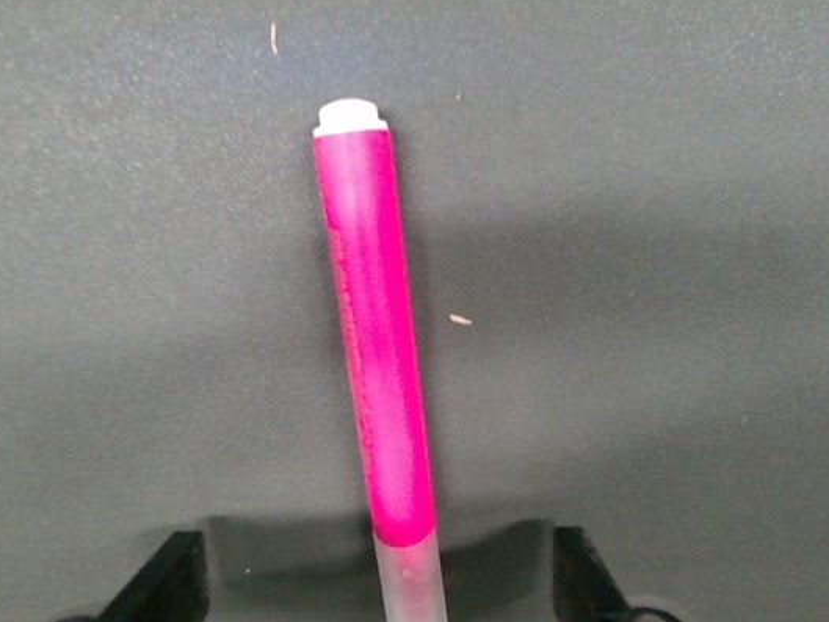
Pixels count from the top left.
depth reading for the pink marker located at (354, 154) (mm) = 122
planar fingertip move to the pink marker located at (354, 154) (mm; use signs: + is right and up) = -3, 103
